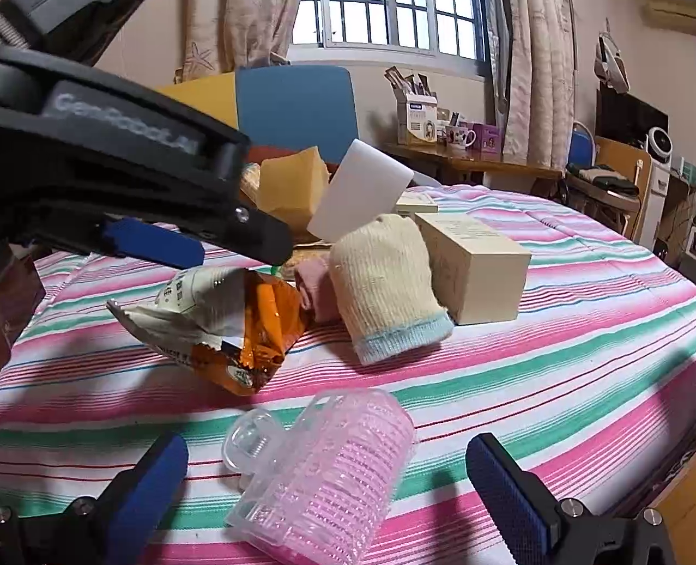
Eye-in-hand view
the pink hair roller range from camera - 9 centimeters
